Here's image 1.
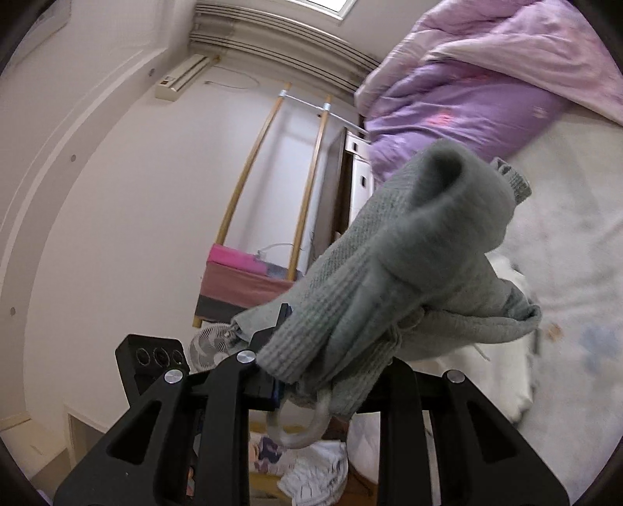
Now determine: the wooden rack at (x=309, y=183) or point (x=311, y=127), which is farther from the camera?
point (x=311, y=127)
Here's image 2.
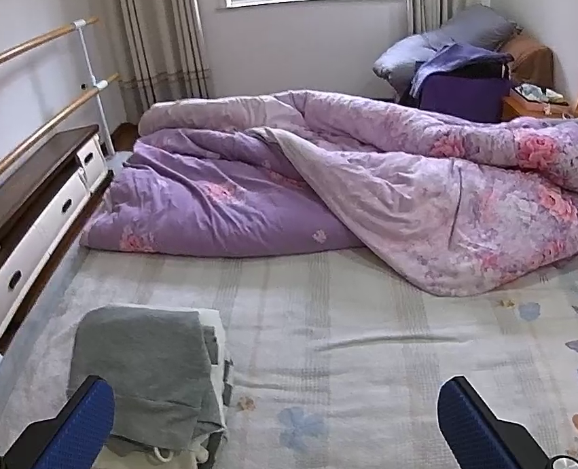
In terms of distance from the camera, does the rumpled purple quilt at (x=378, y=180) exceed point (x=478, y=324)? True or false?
true
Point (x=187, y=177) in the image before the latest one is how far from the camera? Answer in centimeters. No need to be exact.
~157 cm
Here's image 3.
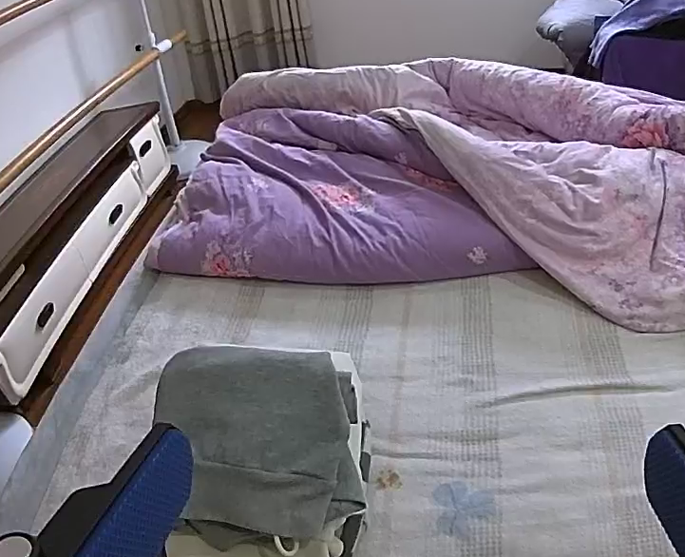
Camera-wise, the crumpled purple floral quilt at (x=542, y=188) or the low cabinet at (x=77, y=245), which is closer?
the crumpled purple floral quilt
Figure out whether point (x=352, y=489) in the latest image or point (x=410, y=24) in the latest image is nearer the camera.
point (x=352, y=489) in the latest image
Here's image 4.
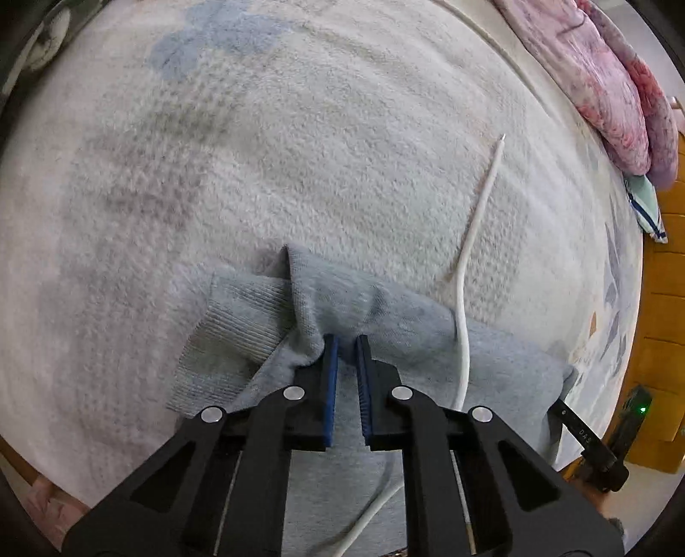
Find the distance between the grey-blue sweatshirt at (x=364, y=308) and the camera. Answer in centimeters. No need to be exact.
~12 cm
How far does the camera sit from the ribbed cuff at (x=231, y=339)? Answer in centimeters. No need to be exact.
~10 cm
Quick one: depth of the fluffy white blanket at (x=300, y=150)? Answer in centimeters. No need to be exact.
~13 cm
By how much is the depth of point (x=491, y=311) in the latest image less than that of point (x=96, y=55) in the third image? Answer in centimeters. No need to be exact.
233 cm
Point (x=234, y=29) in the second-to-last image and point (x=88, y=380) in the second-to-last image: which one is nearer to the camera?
point (x=88, y=380) in the second-to-last image
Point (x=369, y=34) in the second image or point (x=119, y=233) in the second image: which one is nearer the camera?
point (x=119, y=233) in the second image
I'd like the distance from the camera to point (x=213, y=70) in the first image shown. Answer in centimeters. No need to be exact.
~201 cm
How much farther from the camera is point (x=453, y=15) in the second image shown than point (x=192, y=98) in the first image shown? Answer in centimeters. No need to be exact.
96 cm
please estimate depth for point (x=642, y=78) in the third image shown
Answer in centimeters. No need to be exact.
~204 cm
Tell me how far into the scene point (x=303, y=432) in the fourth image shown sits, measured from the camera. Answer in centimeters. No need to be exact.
~6 cm
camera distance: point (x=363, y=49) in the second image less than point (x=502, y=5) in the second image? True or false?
false
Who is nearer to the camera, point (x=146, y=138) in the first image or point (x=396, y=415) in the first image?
point (x=396, y=415) in the first image
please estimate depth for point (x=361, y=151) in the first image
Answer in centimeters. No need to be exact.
~196 cm
